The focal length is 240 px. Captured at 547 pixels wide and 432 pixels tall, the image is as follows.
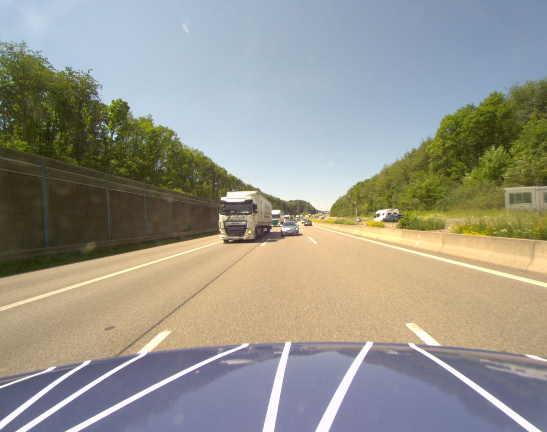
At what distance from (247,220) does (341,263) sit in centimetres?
980

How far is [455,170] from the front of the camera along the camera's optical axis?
52.0m

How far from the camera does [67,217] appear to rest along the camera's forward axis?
13356 millimetres

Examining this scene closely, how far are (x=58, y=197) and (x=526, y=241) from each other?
63.7ft

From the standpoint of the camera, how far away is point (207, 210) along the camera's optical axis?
34204mm

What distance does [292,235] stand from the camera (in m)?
23.0

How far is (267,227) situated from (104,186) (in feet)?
50.8

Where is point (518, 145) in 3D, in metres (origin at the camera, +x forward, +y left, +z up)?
(36.74, -39.79, 11.42)

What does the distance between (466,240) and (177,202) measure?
2427 centimetres

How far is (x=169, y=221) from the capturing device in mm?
23732

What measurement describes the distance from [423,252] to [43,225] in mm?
17613

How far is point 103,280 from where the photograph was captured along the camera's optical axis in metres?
7.82

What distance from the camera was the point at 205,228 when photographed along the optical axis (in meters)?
32.9

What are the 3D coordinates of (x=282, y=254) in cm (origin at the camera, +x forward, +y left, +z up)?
(1190, -50, -191)

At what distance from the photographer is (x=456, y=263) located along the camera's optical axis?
779cm

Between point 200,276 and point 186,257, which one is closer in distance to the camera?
point 200,276

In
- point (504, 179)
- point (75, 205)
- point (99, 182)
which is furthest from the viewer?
point (504, 179)

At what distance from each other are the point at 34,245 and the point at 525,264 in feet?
59.7

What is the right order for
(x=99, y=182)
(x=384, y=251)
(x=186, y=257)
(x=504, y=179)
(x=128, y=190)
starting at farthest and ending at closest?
(x=504, y=179), (x=128, y=190), (x=99, y=182), (x=186, y=257), (x=384, y=251)

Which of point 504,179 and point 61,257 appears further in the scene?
point 504,179

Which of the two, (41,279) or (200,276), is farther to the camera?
(41,279)

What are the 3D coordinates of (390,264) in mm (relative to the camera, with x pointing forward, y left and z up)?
(8188, -4171, -1706)

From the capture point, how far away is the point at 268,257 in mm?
10861
